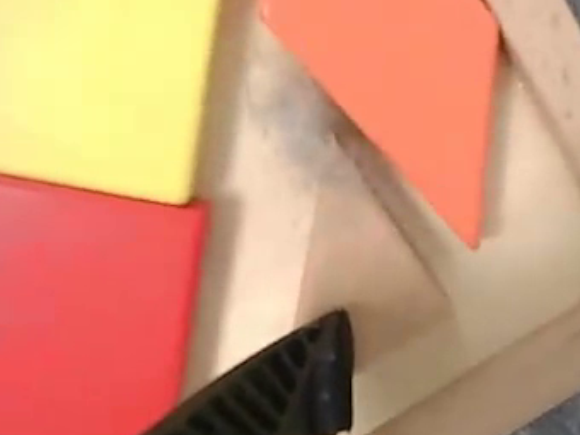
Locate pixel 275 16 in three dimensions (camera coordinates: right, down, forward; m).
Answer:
(-0.002, -0.028, 0.108)

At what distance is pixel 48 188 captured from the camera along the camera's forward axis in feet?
0.385

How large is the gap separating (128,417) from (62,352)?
1.5 cm

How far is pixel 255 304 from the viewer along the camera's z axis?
0.128m

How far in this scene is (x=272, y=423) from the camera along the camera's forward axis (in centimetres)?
10.2

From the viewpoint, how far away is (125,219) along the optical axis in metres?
0.118

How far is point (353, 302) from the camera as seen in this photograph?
126 millimetres

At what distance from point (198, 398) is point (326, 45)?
5.1 cm

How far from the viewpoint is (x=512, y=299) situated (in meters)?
0.125

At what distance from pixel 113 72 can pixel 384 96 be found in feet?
0.125

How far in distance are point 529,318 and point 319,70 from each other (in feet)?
0.179

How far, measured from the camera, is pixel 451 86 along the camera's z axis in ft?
0.363

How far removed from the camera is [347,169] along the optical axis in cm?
12.1

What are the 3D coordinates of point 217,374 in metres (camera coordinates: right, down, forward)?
(-0.012, 0.026, 0.130)

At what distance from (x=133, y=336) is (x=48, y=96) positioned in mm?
38

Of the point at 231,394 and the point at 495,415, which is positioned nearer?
the point at 231,394

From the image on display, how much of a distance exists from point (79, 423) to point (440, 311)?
60 millimetres

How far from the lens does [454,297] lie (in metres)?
0.126

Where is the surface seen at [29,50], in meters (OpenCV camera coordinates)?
(-0.035, -0.023, 0.112)
